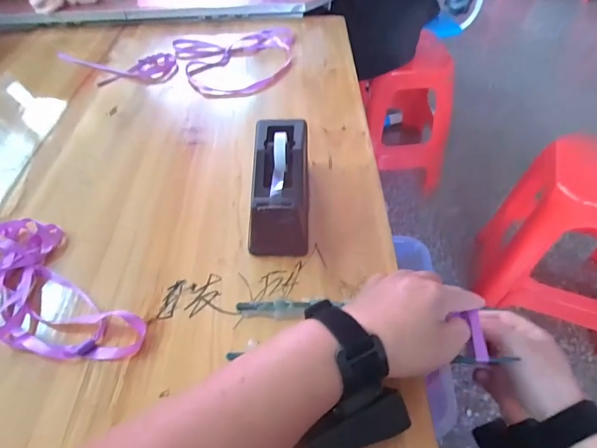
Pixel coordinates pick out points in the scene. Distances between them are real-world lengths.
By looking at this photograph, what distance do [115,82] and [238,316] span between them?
514 millimetres

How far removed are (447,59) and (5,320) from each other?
1.35 metres

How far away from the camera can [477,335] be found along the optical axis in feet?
1.07

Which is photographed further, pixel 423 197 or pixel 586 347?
pixel 423 197

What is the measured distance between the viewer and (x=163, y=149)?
0.52m

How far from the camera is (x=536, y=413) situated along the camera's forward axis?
0.30m

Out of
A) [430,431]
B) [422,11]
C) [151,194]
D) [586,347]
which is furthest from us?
[422,11]

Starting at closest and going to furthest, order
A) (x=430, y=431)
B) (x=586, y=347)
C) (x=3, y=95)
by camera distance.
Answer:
1. (x=430, y=431)
2. (x=3, y=95)
3. (x=586, y=347)

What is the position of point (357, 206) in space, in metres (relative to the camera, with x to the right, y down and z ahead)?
(0.067, -0.020, 0.431)

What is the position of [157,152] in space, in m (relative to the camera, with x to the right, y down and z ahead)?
(-0.191, -0.097, 0.516)

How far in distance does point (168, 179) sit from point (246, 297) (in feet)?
0.69

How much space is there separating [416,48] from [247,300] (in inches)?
46.47

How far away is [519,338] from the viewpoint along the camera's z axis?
34.0cm

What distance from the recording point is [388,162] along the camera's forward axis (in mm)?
1558

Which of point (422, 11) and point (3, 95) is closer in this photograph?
point (3, 95)

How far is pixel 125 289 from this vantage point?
1.204 feet

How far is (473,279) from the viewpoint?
1.17 metres

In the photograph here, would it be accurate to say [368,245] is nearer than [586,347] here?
Yes

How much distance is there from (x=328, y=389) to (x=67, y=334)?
0.24 meters

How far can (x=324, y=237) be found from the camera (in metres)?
0.41

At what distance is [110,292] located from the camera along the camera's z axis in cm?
36.5

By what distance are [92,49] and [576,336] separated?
1.35 m

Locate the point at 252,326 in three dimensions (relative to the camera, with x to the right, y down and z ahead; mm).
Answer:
(-40, 91, 338)
